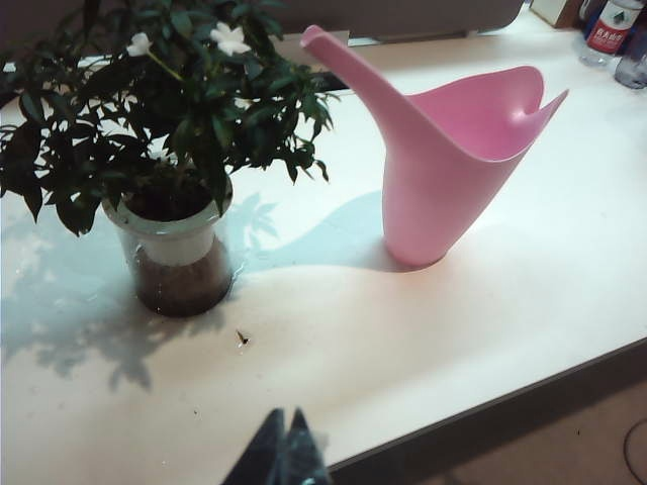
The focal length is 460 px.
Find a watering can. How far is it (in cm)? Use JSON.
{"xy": [450, 116], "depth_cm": 49.7}
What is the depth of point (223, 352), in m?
0.47
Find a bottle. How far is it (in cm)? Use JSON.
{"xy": [619, 15], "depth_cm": 91.7}
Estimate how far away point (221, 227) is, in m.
0.48
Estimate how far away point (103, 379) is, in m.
0.43
